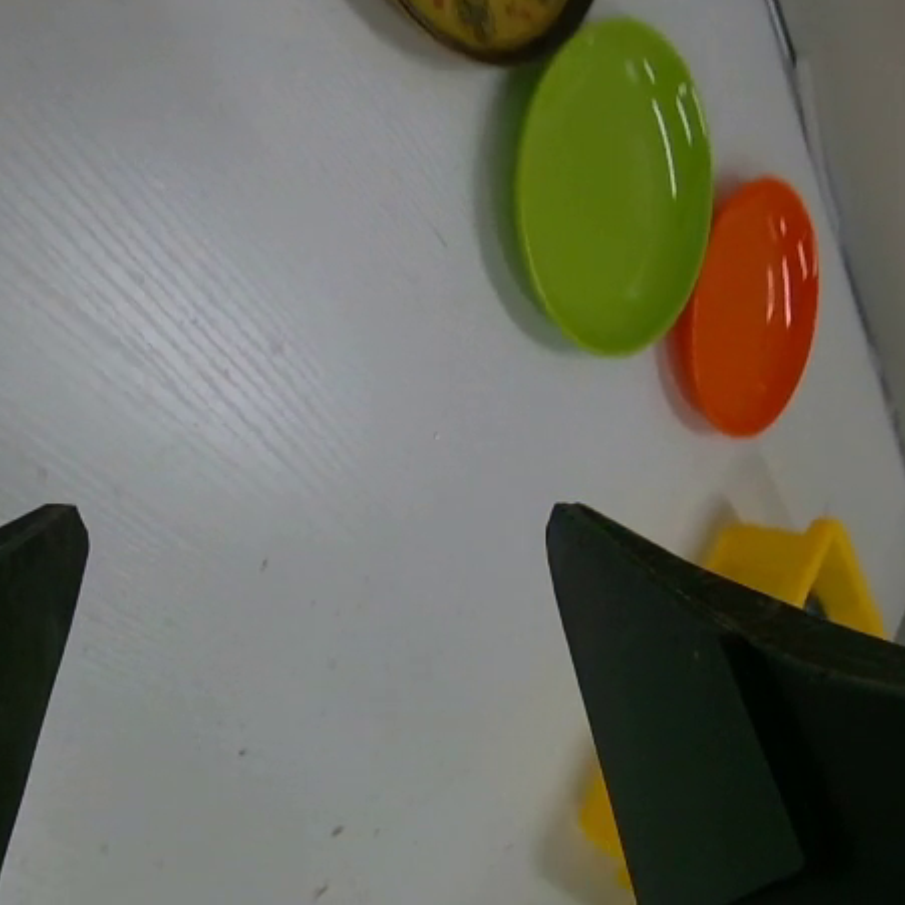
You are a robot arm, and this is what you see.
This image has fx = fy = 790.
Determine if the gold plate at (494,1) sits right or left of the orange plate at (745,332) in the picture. Left
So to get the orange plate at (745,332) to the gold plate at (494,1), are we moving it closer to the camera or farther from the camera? Closer
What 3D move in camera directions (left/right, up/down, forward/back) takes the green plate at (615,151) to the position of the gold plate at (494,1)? 6.7cm left, 3.9cm up, 5.7cm back
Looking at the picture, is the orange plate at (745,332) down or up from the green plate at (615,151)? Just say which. Down
